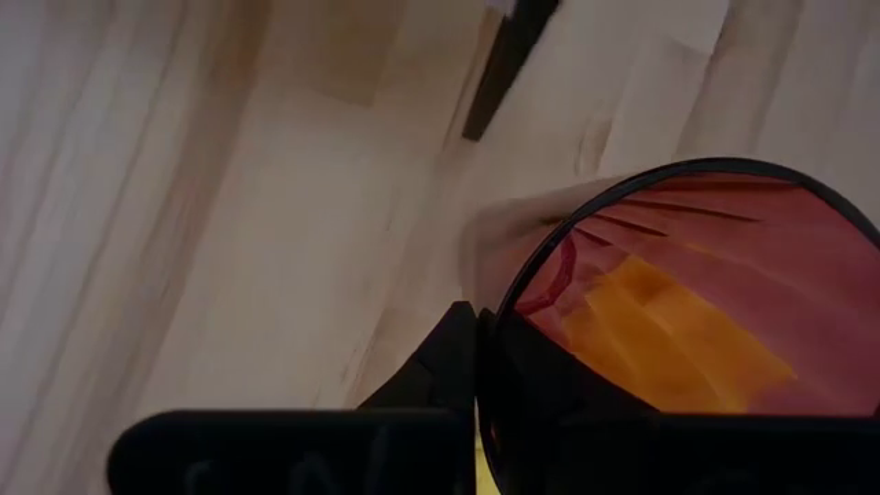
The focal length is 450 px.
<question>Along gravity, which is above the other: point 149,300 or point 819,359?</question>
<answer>point 819,359</answer>
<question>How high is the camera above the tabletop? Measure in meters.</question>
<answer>0.26m</answer>
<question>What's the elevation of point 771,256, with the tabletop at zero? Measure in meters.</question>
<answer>0.16m</answer>
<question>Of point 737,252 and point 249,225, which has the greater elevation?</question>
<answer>point 737,252</answer>
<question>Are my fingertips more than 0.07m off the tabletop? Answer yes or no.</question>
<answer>yes</answer>
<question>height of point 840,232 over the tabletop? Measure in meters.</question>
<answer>0.17m</answer>
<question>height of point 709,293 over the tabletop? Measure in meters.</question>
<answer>0.15m</answer>
